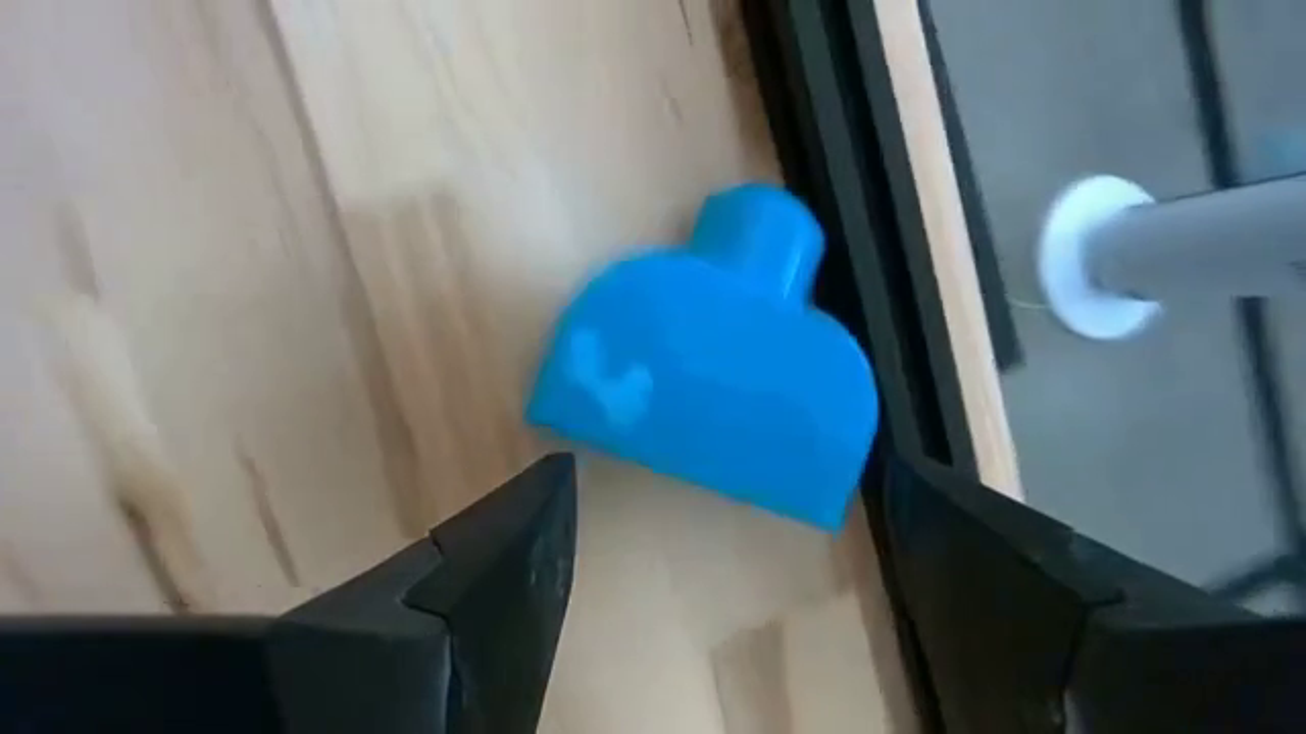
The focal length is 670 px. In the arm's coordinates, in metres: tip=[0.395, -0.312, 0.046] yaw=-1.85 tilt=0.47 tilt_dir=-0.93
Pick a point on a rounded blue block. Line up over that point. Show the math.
Rounded blue block: pixel (702, 398)
Going straight down, the gripper lands at: (713, 478)
Offset right in the image ≈ -0.002 m
Offset up in the image ≈ 0.013 m
Image right, in the arm's axes = (cos(yaw), sin(yaw)) = (cos(-1.85), sin(-1.85)) = (-0.276, -0.961)
Image up, in the arm's axes = (-sin(yaw), cos(yaw)) = (0.961, -0.276)
Move = offset right × image right + offset up × image up = -0.002 × (-0.276, -0.961) + 0.013 × (0.961, -0.276) = (0.013, -0.002) m
New position = tip + move = (0.395, -0.312) + (0.013, -0.002) = (0.408, -0.314) m
Length of the move = √(0.013² + (-0.002)²) = 0.013 m
Lined up already (within 0.02 m)? 0.013 < 0.02, so yes
